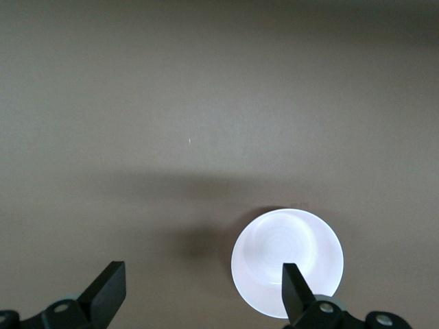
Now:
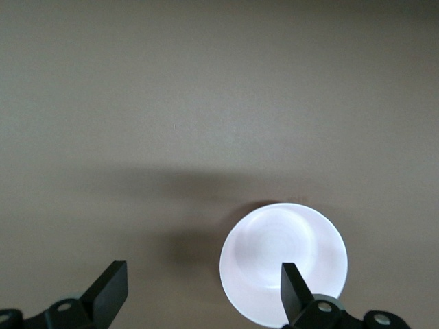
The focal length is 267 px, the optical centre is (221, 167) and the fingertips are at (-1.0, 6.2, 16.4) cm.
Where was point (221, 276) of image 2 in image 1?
[233, 273]
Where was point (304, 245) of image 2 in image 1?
[305, 246]
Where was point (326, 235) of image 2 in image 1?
[325, 237]
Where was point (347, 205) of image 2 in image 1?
[344, 211]
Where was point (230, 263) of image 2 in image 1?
[240, 262]
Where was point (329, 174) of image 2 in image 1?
[328, 182]
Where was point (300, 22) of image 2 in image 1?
[299, 47]
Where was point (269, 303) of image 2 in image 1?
[276, 297]
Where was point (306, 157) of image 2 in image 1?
[307, 167]
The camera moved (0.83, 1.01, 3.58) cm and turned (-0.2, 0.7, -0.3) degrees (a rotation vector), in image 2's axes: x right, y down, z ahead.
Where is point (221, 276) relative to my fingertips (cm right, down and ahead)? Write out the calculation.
In image 1: (233, 273)
Lens distortion: small
With the camera's turn undone = (233, 273) rotated by (0.2, -0.7, 0.3) degrees = (229, 272)
Shift in x = 229 - 221 = 8 px, too small to triangulate
Depth by eye: about 24.8 cm
Right of the camera = (x - centre x) * depth / focal length = (221 - 221) * 24.8 / 267 = 0.0 cm
Down from the camera = (y - centre y) * depth / focal length = (276 - 167) * 24.8 / 267 = 10.1 cm
From the fingertips = (right, down, depth) - fingertips = (0.0, 10.1, 24.8) - (-1.0, 6.2, 16.4) = (1.0, 3.9, 8.4) cm
Between the fingers? no
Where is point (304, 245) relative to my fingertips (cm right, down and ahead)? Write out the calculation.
In image 1: (305, 246)
Lens distortion: small
With the camera's turn undone = (305, 246) rotated by (0.2, -0.7, 0.3) degrees = (301, 245)
Shift in x = 301 - 304 = -3 px, too small to triangulate
Depth by eye: about 28.7 cm
Right of the camera = (x - centre x) * depth / focal length = (304 - 221) * 28.7 / 267 = 8.9 cm
Down from the camera = (y - centre y) * depth / focal length = (245 - 167) * 28.7 / 267 = 8.4 cm
From the fingertips = (right, down, depth) - fingertips = (8.9, 8.4, 28.7) - (-1.0, 6.2, 16.4) = (9.9, 2.2, 12.3) cm
Between the fingers? no
